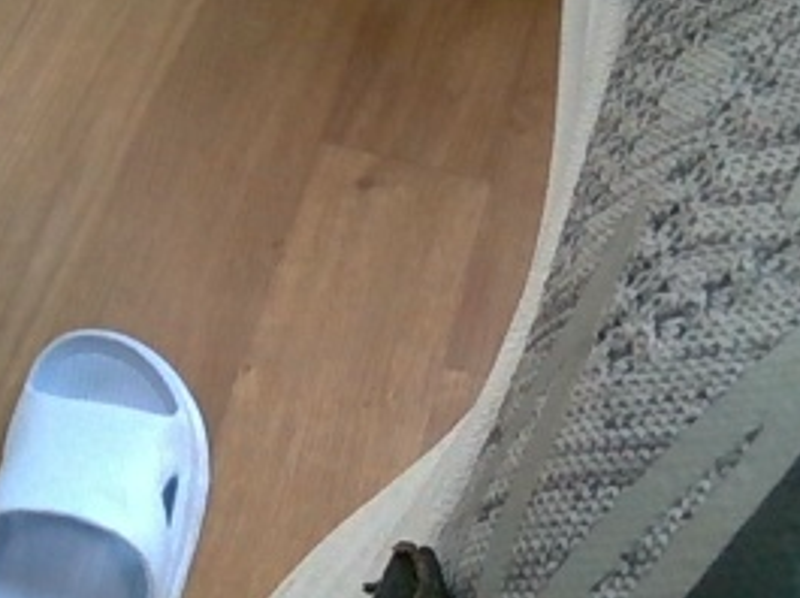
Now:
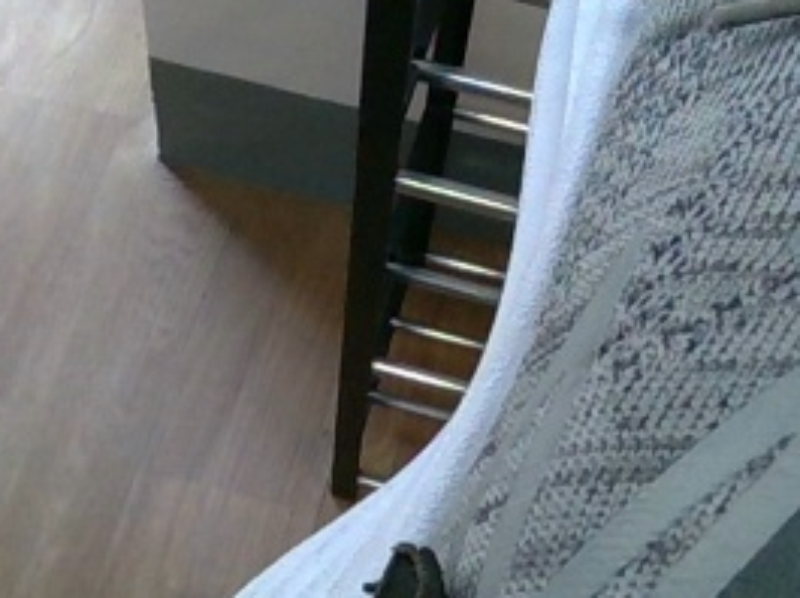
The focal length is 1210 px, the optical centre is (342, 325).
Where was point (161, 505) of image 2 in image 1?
hidden
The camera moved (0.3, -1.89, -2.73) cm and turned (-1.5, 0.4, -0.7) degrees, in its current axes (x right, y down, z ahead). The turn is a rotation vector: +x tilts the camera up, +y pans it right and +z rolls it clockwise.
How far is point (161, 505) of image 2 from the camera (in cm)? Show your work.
In image 1: hidden, so can't triangulate
Depth ≈ 72.0 cm
